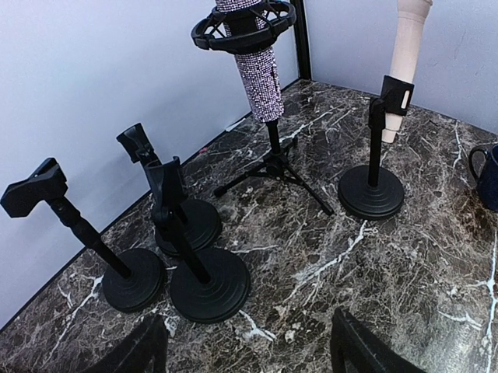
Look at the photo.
Query: If a lamp at the camera lit two equally pale objects, which would get more light, the tripod at [275, 161] or the cream microphone at [412, 11]?
Result: The cream microphone
Query: Always grabbing the rightmost remaining item in view, which of the cream microphone at [412, 11] or the tripod at [275, 161] gets picked second?
Result: The tripod
Query: Suppose the cream microphone at [412, 11] stays put and the tripod at [275, 161] is blown toward it. Would the tripod at [275, 161] drift to the right in the photo?
Result: Yes
Query: If a function returns true when its first argument is farther from the camera, does `check(the cream microphone at [412, 11], the tripod at [275, 161])` return true?
Result: No
